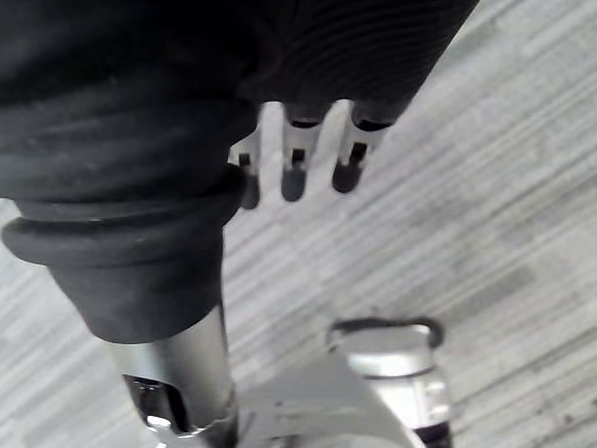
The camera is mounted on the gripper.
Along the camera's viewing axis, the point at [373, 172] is 590 mm out.
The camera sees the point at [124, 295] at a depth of 64 mm.
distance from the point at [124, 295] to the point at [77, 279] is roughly 10 mm
